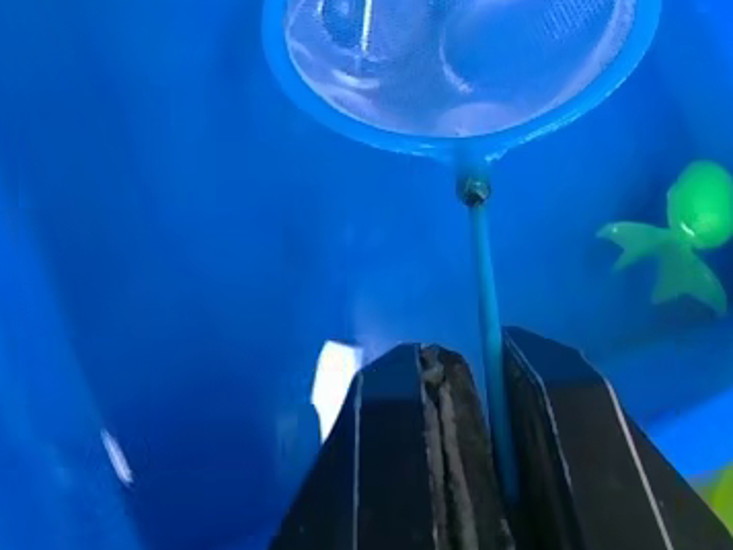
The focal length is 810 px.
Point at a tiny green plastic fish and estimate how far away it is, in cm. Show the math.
Pixel: (703, 198)
Opposite edges: (607, 223), (730, 239)
Size in pixels = √((730 - 607)² + (239 - 223)²) = 124 px
True size ≈ 2.9 cm
Distance = focal length × true size / size in pixels = 810 × 2.9 / 124 = 18.9 cm
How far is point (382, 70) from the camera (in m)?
0.160
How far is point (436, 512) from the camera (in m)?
0.063
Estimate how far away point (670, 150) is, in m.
0.209
